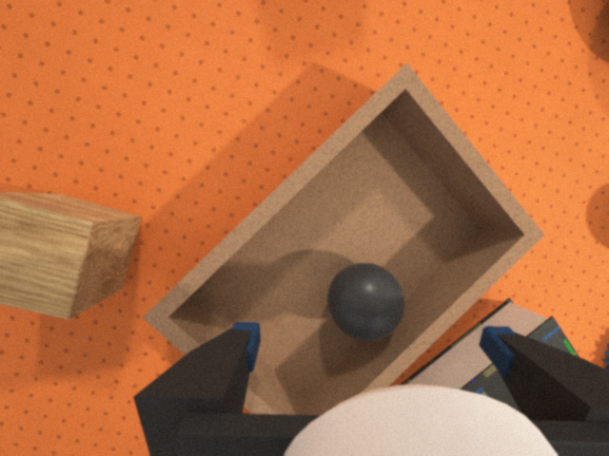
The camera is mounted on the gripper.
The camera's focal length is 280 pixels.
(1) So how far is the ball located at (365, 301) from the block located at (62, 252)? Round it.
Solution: 13 centimetres
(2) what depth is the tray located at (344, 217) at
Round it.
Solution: 16 centimetres
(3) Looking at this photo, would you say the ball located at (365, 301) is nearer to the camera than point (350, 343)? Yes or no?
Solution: yes
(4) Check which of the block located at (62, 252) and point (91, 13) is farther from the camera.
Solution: point (91, 13)
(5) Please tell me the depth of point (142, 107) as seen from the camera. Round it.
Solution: 15 centimetres
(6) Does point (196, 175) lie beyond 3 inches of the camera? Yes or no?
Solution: yes
